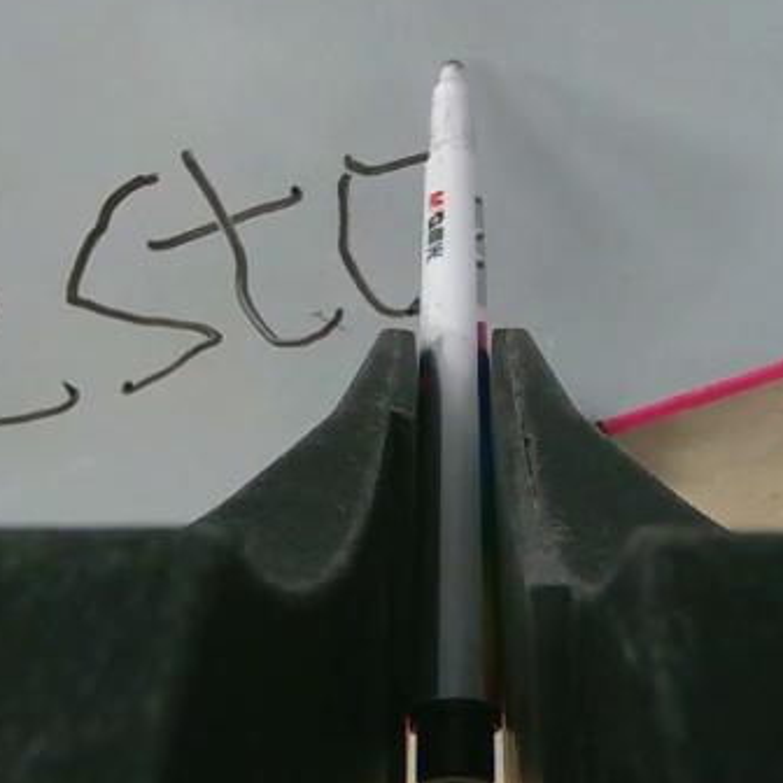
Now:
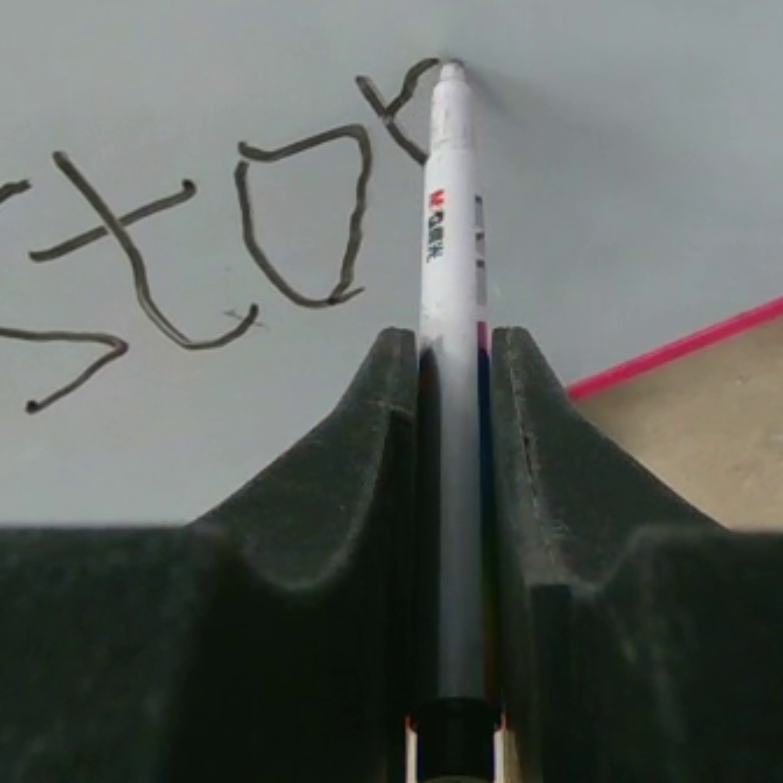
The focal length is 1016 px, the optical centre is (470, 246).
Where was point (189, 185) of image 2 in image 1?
[297, 191]
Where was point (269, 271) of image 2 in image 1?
[357, 278]
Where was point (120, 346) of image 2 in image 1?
[214, 336]
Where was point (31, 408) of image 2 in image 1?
[127, 389]
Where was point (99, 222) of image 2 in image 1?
[212, 218]
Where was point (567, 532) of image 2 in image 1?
on the gripper
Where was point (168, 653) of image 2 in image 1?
on the gripper
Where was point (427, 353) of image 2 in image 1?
on the gripper
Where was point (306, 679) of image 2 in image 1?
on the gripper
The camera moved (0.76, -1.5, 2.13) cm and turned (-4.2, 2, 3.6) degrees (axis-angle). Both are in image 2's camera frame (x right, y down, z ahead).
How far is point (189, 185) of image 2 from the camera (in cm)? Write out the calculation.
Same point in image 1: (297, 191)
Lens distortion: small
With the camera's turn undone = (297, 191) rotated by (4.2, -2, -3.6) degrees = (254, 128)
Shift in x = 254 - 189 = 65 px
Pixels from centre = 254 - 470 = -216 px
Depth = (focal length * move right - pixels from centre * move ahead) / shift = (1016 * 0.76 - (-216) * 2.13) / 65 = (772.16 - (-460.08)) / 65 = 1232.24 / 65 = 19.0 cm
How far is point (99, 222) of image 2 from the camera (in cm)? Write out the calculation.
Same point in image 1: (212, 218)
Lens distortion: small
With the camera's turn undone = (212, 218) rotated by (4.2, -2, -3.6) degrees = (169, 160)
Shift in x = 169 - 99 = 70 px
Pixels from centre = 169 - 470 = -301 px
Depth = (focal length * move right - pixels from centre * move ahead) / shift = (1016 * 0.76 - (-301) * 2.13) / 70 = (772.16 - (-641.13)) / 70 = 1413.29 / 70 = 20.2 cm
